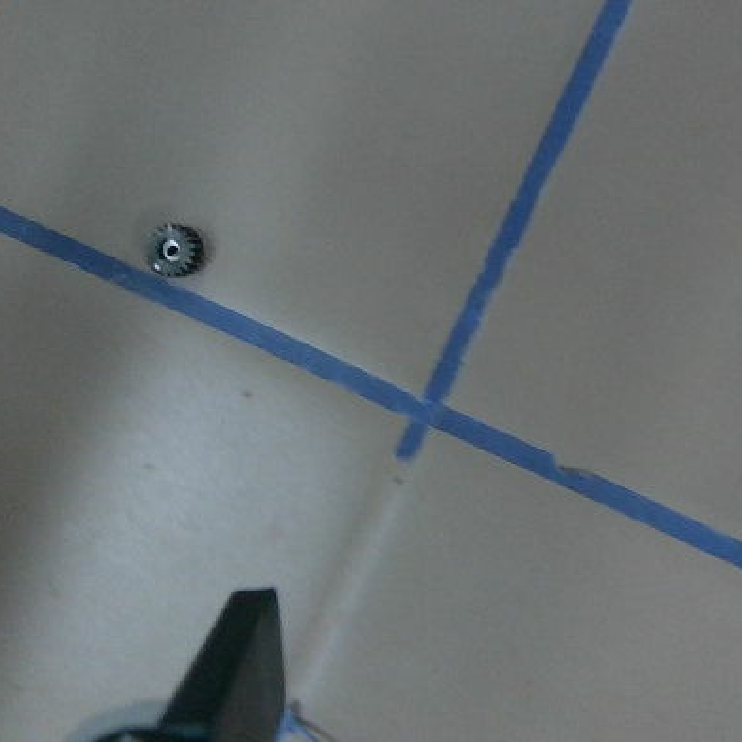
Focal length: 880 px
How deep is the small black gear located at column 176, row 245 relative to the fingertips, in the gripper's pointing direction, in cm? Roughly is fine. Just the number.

21

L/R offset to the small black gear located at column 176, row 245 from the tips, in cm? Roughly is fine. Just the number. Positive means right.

-14

